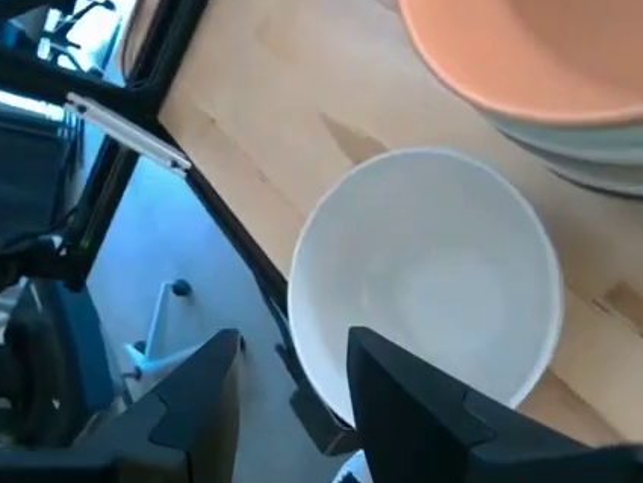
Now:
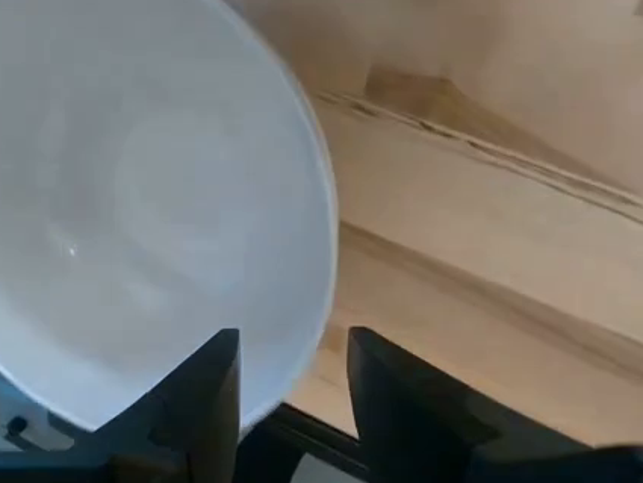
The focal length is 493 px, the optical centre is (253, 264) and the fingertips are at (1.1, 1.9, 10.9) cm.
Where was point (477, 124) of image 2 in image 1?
out of view
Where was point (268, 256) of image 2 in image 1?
[488, 365]
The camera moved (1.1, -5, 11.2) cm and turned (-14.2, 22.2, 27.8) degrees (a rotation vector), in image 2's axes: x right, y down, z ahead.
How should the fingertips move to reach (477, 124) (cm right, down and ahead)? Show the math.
Same point in image 1: out of view, so can't triangulate
Depth by eye ≈ 15.6 cm
Right of the camera = (x - centre x) × depth / focal length = (477 - 253) × 15.6 / 493 = 7.1 cm
Down from the camera = (y - centre y) × depth / focal length = (124 - 264) × 15.6 / 493 = -4.4 cm
Offset = (right, down, depth) - fingertips = (7.1, -4.4, 15.6) - (1.1, 1.9, 10.9) = (6.0, -6.3, 4.7) cm
Is that point where the fingertips would close? no
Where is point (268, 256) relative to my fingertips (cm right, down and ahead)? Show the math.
Same point in image 1: (488, 365)
Lens distortion: small
Without the rotation = (488, 365) rotated by (14.2, -22.2, -27.8) degrees = (277, 175)
Parallax in y = 175 - 256 = -81 px
Pixels from centre = 175 - 264 = -89 px
Depth = (focal length × move down - pixels from centre × move ahead) / parallax = (493 × (-5) - (-89) × 11.2) / (-81) = (-2465 - (-996.8)) / (-81) = -1468.2 / (-81) = 18.1 cm
Right of the camera = (x - centre x) × depth / focal length = (268 - 253) × 18.1 / 493 = 0.6 cm
Down from the camera = (y - centre y) × depth / focal length = (256 - 264) × 18.1 / 493 = -0.3 cm
Offset = (right, down, depth) - fingertips = (0.6, -0.3, 18.1) - (1.1, 1.9, 10.9) = (-0.5, -2.2, 7.2) cm
Is that point where the fingertips would close? no
